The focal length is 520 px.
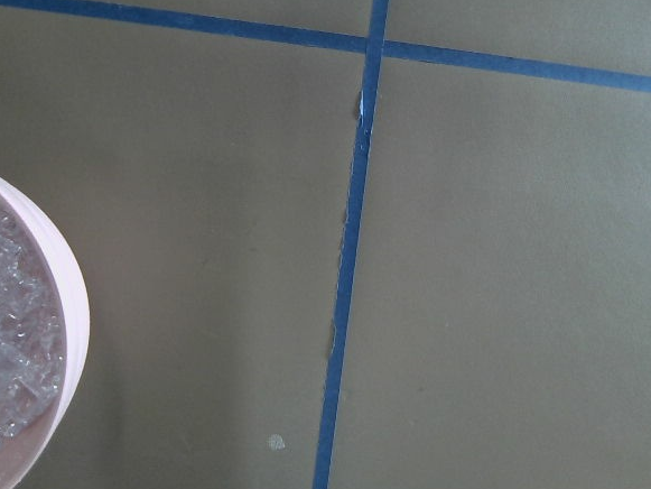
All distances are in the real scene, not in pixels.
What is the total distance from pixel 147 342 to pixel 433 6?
0.286 metres

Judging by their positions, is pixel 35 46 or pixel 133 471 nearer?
pixel 35 46

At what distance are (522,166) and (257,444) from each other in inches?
10.11

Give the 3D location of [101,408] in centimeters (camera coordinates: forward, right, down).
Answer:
(34.6, -14.8, 10.8)

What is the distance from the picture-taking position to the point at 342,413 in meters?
0.350

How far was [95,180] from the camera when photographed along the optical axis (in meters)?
0.334

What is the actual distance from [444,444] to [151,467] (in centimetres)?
19.8

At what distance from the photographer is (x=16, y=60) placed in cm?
32.8

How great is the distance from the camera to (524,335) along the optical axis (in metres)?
0.349

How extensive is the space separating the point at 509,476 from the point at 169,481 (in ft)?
0.761

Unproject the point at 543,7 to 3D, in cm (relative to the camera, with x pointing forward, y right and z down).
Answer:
(33.2, 14.2, -15.4)

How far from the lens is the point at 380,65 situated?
33.3 cm

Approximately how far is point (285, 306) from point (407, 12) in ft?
0.675

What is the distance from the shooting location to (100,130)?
33.2 cm

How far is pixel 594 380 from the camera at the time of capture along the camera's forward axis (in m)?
0.353

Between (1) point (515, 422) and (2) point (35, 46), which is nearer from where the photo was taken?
(2) point (35, 46)

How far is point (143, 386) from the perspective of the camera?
345 mm

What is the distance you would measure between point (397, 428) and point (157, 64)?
28.6 cm

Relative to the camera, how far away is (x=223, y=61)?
33.0cm

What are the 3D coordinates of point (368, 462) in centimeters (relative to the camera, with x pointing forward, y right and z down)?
(35.3, 2.9, 14.9)
